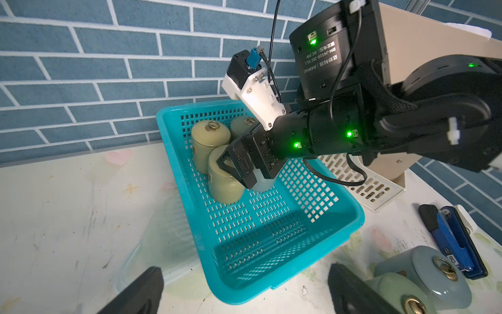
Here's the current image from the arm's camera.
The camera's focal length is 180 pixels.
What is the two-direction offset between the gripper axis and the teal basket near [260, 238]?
Right by 29 millimeters, then down by 178 millimeters
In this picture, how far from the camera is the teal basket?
About 337 millimeters
